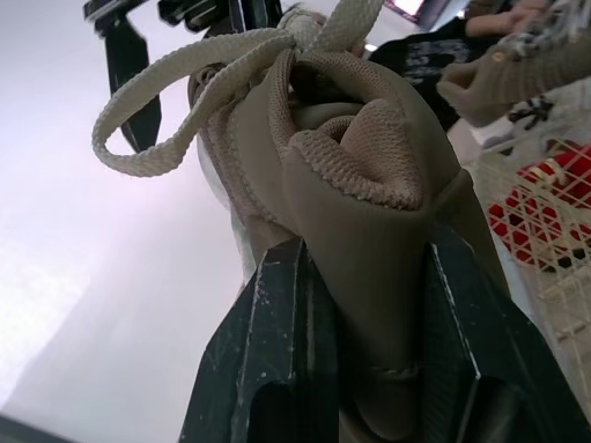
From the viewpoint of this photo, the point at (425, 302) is seven centimetres away.
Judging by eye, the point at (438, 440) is seven centimetres from the camera.
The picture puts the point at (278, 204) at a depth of ten centimetres.
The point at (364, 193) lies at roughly seven centimetres from the camera.
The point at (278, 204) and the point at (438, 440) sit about five centimetres from each other.
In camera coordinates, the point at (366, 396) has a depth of eight centimetres.
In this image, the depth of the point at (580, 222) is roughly thirty-three centimetres.
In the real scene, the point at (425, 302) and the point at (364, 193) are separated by two centimetres, point to point.
